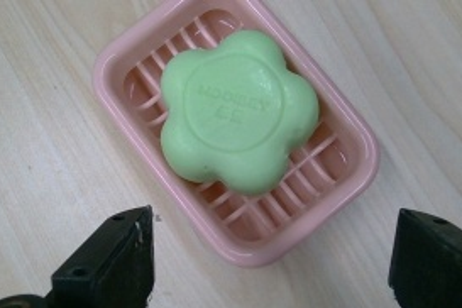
The soap width?
=> approximately 60 mm
Depth-wise, the pink dish or the soap: which comes first?
=> the soap
